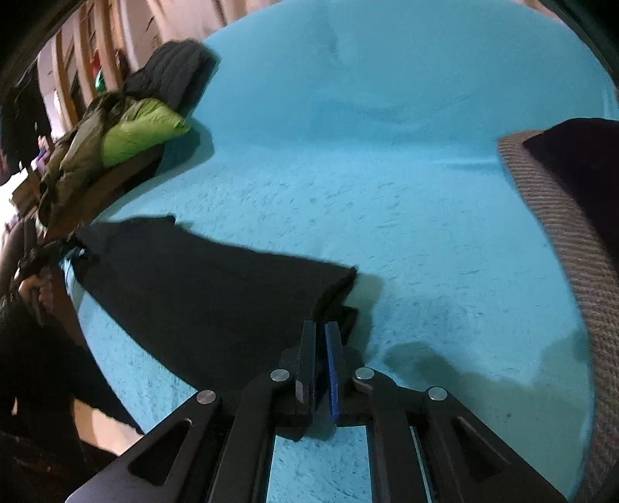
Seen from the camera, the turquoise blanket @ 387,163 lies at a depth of 408 millimeters.
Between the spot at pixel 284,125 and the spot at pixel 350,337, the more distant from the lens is the spot at pixel 284,125.
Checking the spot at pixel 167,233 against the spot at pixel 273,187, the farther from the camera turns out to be the spot at pixel 273,187.
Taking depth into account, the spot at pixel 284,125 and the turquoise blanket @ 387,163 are 314 millimeters apart.
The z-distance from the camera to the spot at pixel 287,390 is 77 millimeters.
